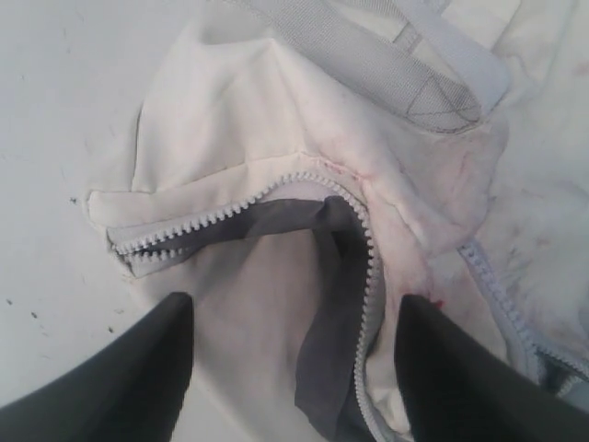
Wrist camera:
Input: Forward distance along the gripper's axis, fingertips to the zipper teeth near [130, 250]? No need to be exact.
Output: 0.05 m
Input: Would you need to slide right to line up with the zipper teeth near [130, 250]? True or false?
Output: false
